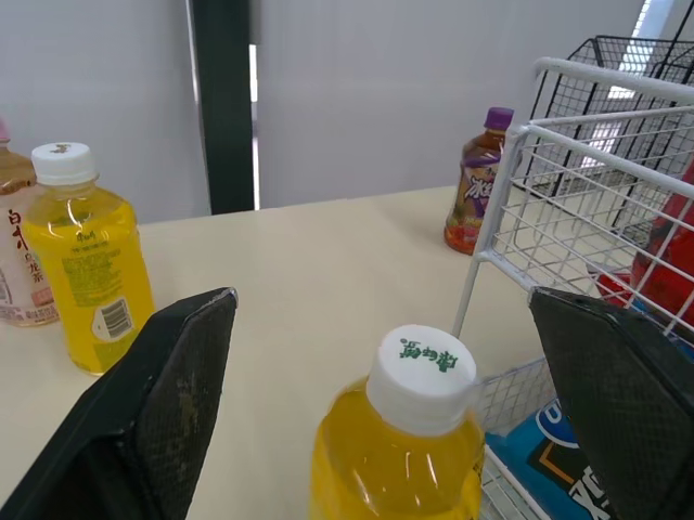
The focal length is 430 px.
Input: Estimate how far from the lens the purple-capped bottle at (477, 180) is.
Output: 43.5 cm.
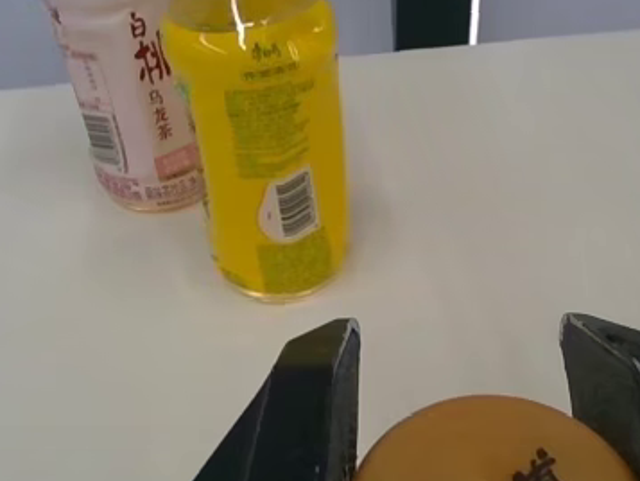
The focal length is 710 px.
Input: Estimate how far from the lens the pink-capped bottle at (115, 40) is.
Output: 30.0 cm.
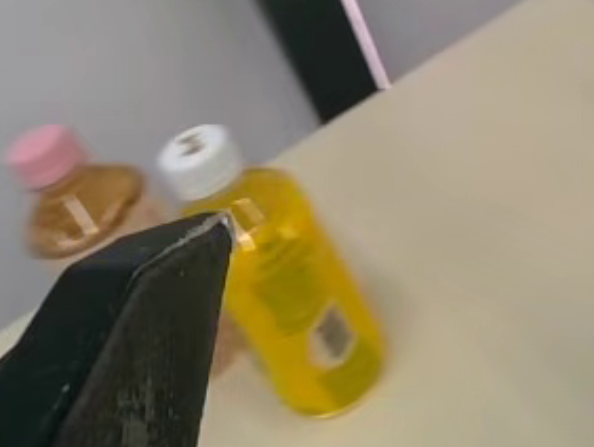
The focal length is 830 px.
Input: Estimate how far from the lens pixel (218, 258) is.
Output: 10.0 cm.
